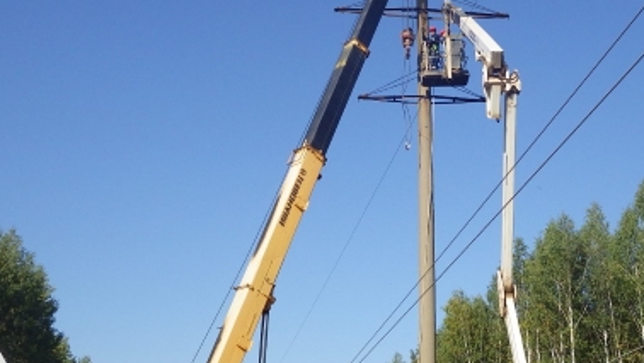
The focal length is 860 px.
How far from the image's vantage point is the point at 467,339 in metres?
49.6

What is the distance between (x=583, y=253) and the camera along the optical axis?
44349mm

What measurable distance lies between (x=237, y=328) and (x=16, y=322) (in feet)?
105

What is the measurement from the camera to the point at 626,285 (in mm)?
42106

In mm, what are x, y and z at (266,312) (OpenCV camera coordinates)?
(-1142, 2747, 18011)

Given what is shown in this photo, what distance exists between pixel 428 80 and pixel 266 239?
22.6ft

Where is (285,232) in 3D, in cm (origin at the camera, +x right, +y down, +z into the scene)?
(-76, 110, 1848)

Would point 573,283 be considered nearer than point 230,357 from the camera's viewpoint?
No

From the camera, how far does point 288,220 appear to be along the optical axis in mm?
18582

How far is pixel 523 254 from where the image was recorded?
50.2 meters

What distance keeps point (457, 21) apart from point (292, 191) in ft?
22.7

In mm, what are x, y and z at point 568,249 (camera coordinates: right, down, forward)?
(12800, 3527, 43613)

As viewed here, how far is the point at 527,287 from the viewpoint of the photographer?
151 feet

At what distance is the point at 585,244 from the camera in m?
44.9

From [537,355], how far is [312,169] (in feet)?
90.5

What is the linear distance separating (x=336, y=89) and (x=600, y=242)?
30535 millimetres

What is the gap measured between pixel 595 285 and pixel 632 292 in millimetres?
2056

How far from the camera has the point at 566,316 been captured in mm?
43058

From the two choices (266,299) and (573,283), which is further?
(573,283)

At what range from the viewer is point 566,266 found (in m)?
43.3
